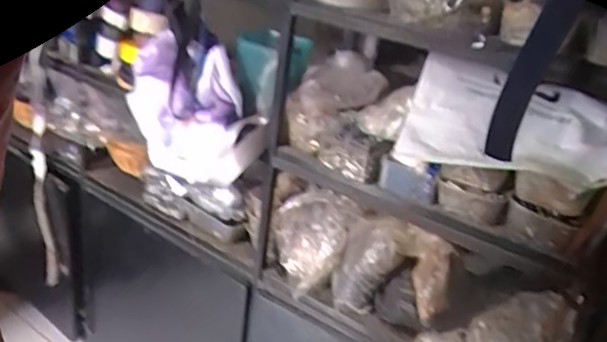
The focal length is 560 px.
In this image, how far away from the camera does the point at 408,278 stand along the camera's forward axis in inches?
37.99

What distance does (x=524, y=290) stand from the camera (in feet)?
3.027

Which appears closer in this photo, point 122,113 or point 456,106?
point 456,106

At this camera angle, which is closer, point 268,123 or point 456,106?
point 456,106

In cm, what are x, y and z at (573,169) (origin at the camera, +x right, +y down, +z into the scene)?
(34.1, -0.1, 70.2)

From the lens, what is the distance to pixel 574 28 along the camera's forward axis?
0.551 meters

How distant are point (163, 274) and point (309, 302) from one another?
0.394m

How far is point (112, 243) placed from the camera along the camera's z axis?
135.8 cm

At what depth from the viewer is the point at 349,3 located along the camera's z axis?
76.7 cm

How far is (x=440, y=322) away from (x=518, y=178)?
31.9cm

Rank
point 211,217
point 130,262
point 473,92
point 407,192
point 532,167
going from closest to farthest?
point 532,167
point 473,92
point 407,192
point 211,217
point 130,262

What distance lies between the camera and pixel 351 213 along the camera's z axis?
1.048 meters

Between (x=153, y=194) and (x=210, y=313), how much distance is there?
29.2 centimetres

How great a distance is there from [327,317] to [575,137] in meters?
0.542

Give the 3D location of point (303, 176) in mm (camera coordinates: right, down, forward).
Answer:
(1, 10, 971)

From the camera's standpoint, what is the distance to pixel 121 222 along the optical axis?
1319 mm

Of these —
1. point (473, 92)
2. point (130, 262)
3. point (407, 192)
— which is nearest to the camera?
point (473, 92)

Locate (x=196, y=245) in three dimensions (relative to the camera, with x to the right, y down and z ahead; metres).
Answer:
(-0.229, 0.160, 1.194)

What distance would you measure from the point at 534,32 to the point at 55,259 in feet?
4.257

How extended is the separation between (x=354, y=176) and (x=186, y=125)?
1.126 ft

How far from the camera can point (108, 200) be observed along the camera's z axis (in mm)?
1324

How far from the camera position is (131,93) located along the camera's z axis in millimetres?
1115

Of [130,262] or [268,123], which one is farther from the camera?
[130,262]
